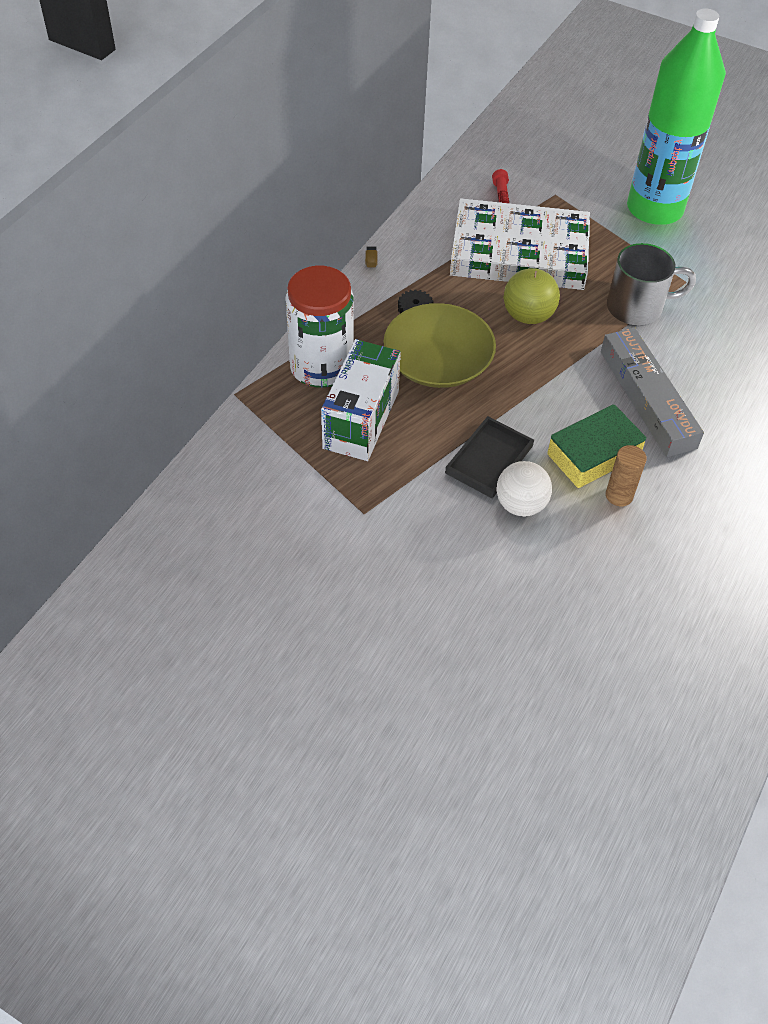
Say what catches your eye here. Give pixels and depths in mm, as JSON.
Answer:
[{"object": "book", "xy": [520, 242], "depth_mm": 1618}]

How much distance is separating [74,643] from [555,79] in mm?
1271

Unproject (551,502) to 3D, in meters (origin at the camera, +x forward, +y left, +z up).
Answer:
(1.390, -0.207, 0.012)

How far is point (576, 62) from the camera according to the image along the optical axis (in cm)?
194.4

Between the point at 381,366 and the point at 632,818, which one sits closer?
the point at 632,818

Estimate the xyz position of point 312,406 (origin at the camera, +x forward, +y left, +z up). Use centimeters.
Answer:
(147.0, 9.4, 13.8)

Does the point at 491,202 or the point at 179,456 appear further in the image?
the point at 491,202

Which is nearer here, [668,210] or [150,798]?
[150,798]

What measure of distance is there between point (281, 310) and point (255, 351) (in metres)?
0.103

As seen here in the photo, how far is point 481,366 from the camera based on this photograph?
1490 mm

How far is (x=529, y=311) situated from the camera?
1522mm

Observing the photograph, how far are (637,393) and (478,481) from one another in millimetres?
252

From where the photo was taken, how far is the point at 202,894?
3.615 ft

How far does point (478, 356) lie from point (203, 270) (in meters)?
0.643

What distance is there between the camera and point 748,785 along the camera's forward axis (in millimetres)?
1180

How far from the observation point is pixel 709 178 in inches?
69.56

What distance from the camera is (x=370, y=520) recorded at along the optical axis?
4.489 ft

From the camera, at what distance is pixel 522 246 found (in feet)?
5.292
